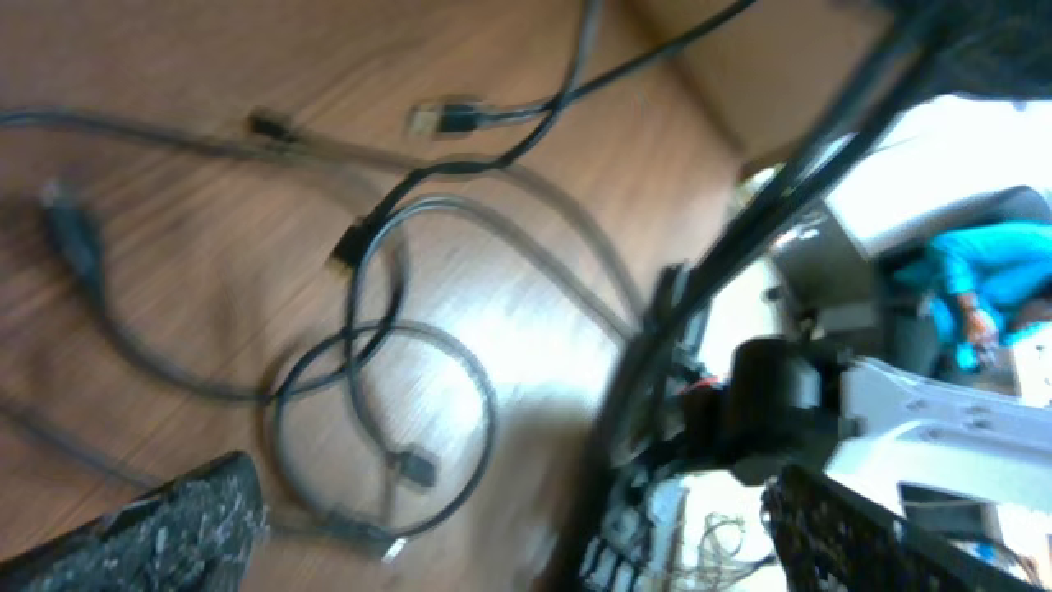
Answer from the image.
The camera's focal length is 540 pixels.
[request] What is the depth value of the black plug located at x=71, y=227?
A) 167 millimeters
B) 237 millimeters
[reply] B
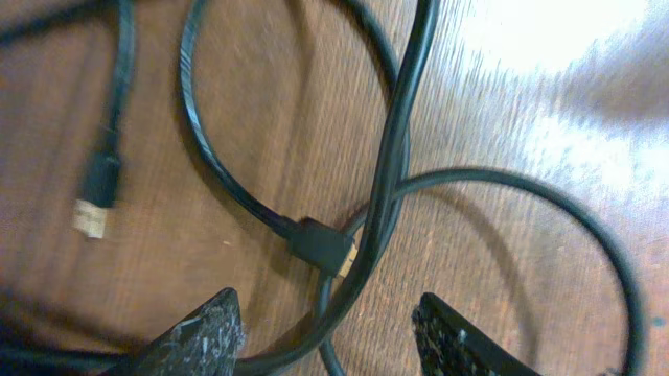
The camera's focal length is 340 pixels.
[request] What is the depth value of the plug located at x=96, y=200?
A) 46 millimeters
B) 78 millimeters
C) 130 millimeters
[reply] C
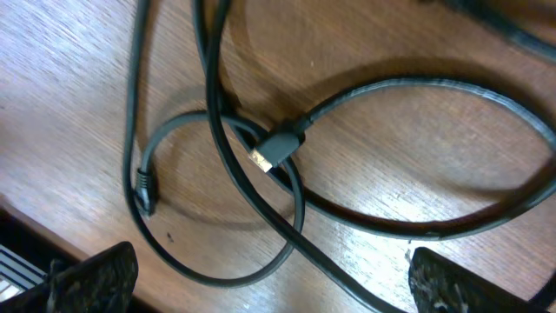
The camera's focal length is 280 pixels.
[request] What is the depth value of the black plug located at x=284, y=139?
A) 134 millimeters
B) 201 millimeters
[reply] A
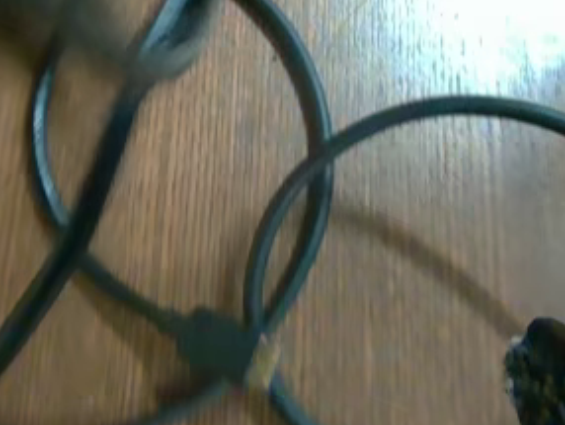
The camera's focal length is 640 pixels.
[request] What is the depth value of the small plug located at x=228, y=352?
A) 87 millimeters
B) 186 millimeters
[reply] B
